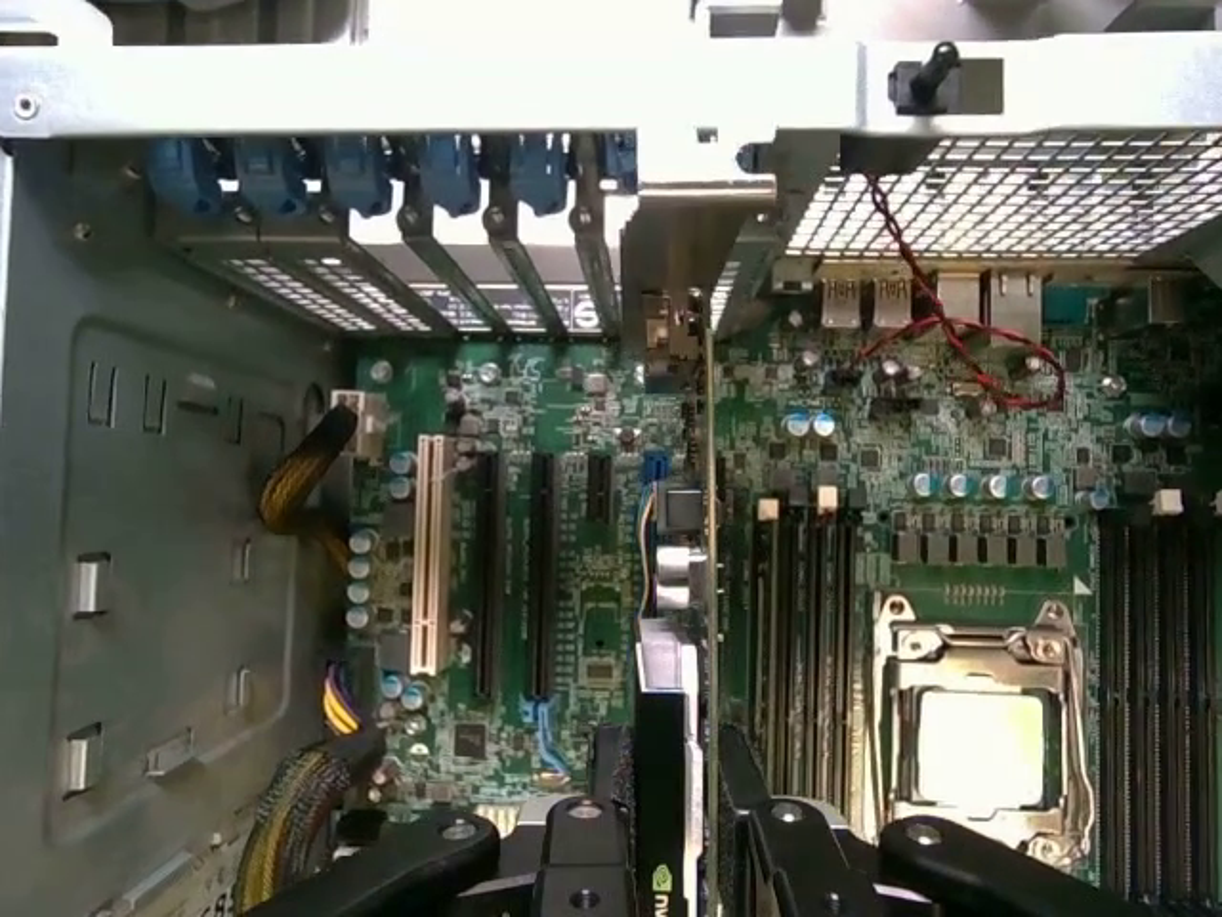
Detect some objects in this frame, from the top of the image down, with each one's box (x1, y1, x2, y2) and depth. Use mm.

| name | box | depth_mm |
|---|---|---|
| blue plastic clip | [418, 134, 481, 216] | 161 |
| blue plastic clip | [510, 134, 567, 216] | 159 |
| blue plastic clip | [600, 134, 638, 193] | 165 |
| blue plastic clip | [323, 136, 391, 218] | 162 |
| blue plastic clip | [233, 138, 307, 218] | 164 |
| blue plastic clip | [147, 139, 221, 216] | 165 |
| green motherboard | [349, 287, 1222, 900] | 269 |
| black yellow cable bundle | [258, 405, 357, 567] | 219 |
| blue plastic clip | [642, 449, 670, 485] | 271 |
| black yellow cable bundle | [323, 663, 363, 736] | 246 |
| blue cable | [533, 701, 569, 776] | 264 |
| black yellow cable bundle | [235, 730, 386, 913] | 203 |

